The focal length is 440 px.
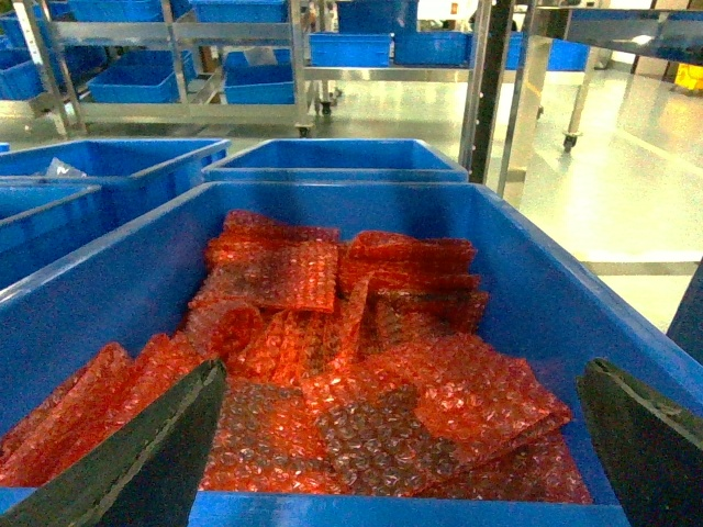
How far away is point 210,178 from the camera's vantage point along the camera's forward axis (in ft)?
1.904

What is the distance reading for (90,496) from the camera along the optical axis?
0.061 meters

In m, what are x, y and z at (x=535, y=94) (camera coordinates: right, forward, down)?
(0.307, 0.766, -0.309)

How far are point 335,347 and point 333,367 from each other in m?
0.042

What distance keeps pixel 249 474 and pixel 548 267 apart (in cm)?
23.9

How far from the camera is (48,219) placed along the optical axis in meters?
0.458

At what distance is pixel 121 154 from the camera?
1010 mm

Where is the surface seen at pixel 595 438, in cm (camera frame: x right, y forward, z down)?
(5.1, 9.4, 3.6)

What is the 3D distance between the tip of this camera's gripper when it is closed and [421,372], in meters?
0.197

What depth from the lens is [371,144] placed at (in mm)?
1006

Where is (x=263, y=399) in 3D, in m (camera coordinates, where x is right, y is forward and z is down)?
(-0.063, 0.287, 0.084)

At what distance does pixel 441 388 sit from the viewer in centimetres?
27.4

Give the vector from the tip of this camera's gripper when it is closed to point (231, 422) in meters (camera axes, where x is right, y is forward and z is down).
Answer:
(-0.086, 0.161, 0.068)

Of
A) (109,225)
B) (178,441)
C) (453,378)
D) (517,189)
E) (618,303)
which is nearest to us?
(178,441)

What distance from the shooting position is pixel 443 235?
0.576 meters

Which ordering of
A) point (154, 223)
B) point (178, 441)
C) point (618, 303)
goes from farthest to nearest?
point (154, 223) > point (618, 303) > point (178, 441)

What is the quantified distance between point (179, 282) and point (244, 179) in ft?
0.630

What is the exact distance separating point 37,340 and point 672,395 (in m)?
0.332

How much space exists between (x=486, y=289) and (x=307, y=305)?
192 mm

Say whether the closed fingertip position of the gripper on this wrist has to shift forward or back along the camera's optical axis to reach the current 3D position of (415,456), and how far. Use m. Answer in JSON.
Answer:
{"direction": "forward", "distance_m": 0.137}

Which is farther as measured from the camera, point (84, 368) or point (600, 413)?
point (84, 368)

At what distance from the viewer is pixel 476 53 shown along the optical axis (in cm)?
77.3

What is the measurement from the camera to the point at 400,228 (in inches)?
22.63

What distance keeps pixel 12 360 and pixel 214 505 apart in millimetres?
189

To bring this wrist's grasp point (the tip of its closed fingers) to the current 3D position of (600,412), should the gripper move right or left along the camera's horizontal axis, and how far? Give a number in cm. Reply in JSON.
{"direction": "right", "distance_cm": 4.2}

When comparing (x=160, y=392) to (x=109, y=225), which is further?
(x=109, y=225)

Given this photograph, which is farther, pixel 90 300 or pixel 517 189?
pixel 517 189
